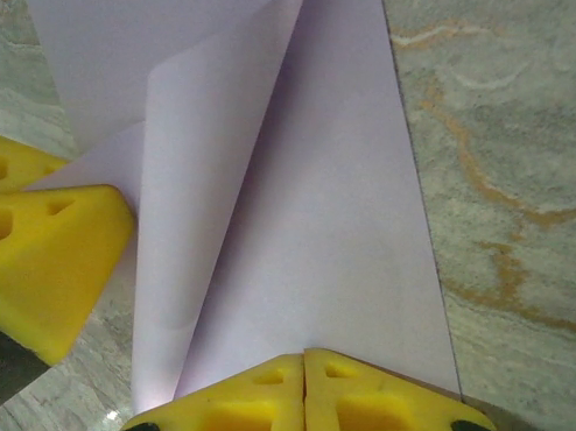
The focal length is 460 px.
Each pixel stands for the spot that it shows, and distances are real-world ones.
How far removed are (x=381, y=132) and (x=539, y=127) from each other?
0.021 m

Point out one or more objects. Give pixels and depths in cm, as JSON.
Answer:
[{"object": "table", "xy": [533, 97], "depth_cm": 5.3}]

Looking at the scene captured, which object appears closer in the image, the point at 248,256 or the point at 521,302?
the point at 521,302

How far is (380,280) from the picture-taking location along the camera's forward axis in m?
0.076

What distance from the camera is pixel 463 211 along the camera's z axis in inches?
2.49

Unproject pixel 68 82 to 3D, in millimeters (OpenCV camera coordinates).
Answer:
(-58, -35, 121)

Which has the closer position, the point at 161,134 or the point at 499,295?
the point at 499,295

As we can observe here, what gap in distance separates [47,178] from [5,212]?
0.012m

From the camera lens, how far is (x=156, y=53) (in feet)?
0.310

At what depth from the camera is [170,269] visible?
10.5cm

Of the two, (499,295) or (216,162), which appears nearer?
(499,295)

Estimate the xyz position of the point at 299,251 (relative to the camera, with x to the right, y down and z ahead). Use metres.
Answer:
(0.002, 0.007, 0.086)

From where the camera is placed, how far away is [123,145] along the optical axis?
0.357 ft

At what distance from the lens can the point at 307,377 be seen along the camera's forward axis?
0.079 m

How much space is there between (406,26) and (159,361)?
0.103 meters

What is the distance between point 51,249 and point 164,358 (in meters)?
0.043

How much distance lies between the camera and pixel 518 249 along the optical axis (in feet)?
0.197

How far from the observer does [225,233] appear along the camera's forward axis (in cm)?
9.8
